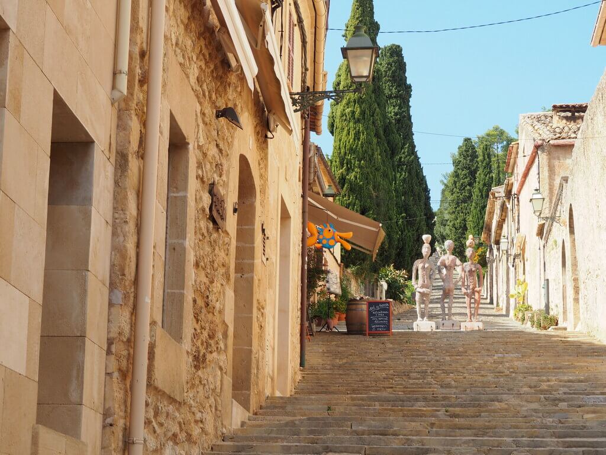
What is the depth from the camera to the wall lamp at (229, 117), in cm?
749.6
